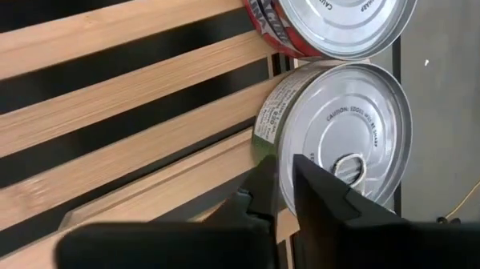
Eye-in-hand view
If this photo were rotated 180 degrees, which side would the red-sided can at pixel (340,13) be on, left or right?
Left
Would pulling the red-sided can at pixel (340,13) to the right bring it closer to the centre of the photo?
No
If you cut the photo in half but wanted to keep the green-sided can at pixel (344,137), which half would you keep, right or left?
Right
